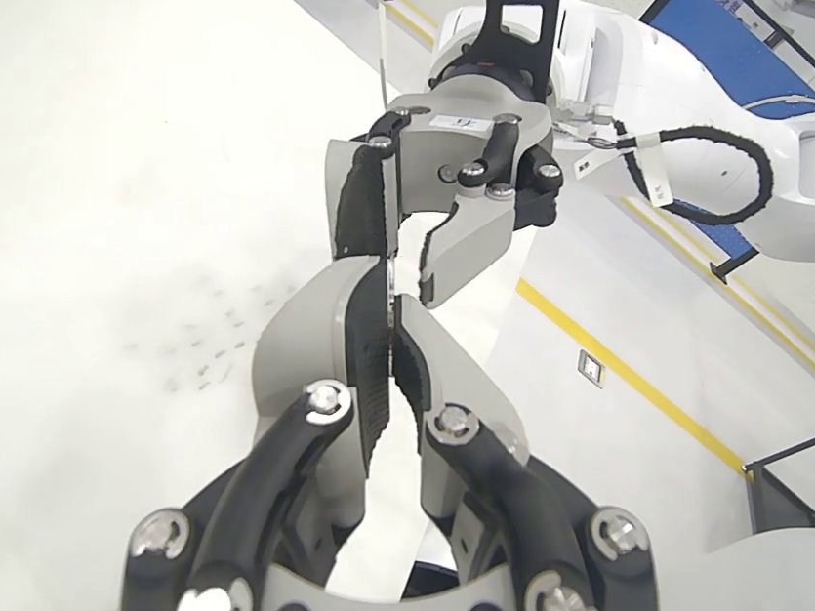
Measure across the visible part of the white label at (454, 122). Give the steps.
True span ≈ 2.5 cm
Edge pixels: (430, 120), (492, 126)
Apparent span = √((492 − 430)² + (126 − 120)²) = 62 px
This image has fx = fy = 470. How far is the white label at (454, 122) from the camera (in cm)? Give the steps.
Depth = focal length × true span ÷ apparent span = 470 × 2.5 ÷ 62 = 19.0 cm
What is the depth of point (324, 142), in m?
0.497
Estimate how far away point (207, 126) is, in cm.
41.3
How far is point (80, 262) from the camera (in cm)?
28.2
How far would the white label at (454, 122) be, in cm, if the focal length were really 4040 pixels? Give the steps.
Depth = focal length × true span ÷ apparent span = 4040 × 2.5 ÷ 62 = 162.9 cm
